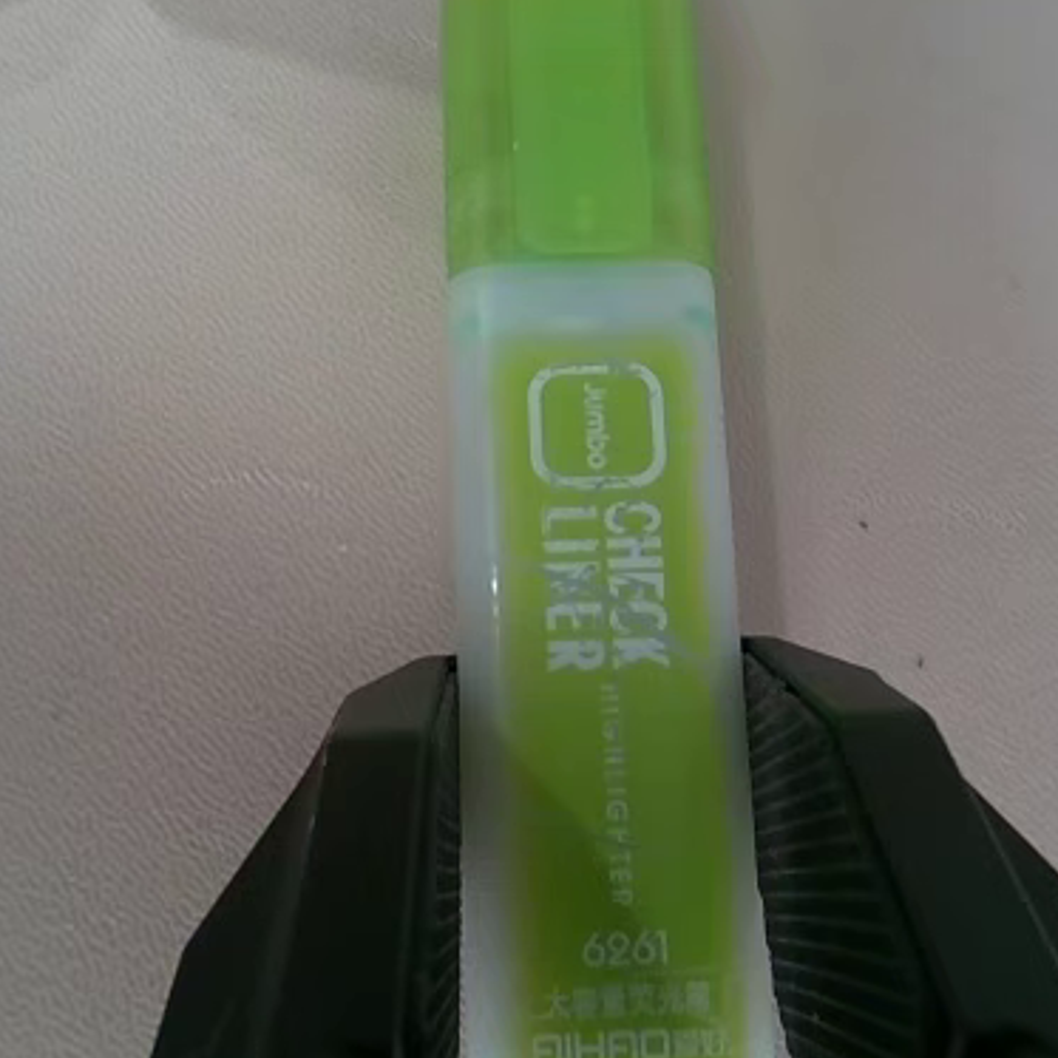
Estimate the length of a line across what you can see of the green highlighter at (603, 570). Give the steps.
Actual span ≈ 2.2 cm
Endpoints: (458, 575), (733, 567)
Span in the image = sqrt((733 - 458)^2 + (575 - 567)^2) = 275 px
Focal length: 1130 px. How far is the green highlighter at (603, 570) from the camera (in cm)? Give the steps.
Distance from the camera = focal length * actual span / span in the image = 1130 * 2.2 / 275 = 9.0 cm
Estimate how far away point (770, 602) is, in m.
0.110
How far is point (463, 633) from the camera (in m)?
0.092
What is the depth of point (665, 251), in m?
0.095
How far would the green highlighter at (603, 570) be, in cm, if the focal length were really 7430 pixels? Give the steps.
Distance from the camera = focal length * actual span / span in the image = 7430 * 2.2 / 275 = 59.4 cm
